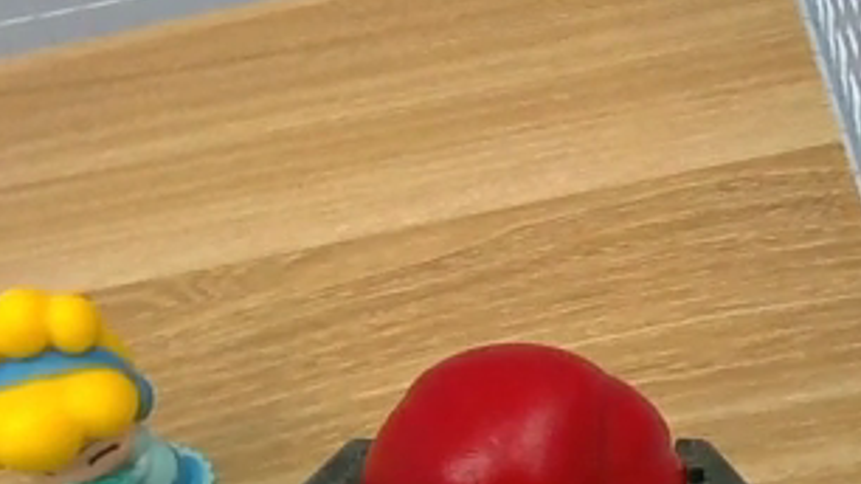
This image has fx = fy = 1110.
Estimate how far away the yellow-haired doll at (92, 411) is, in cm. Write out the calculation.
True span ~ 2.5 cm
Endpoints: (13, 469), (143, 375)
Span in the image = sqrt((143 - 13)**2 + (469 - 375)**2) = 160 px
Depth = focal length * true span / span in the image = 1110 * 2.5 / 160 = 17.3 cm
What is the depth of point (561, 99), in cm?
25.9
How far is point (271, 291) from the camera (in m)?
0.24
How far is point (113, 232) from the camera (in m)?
0.26
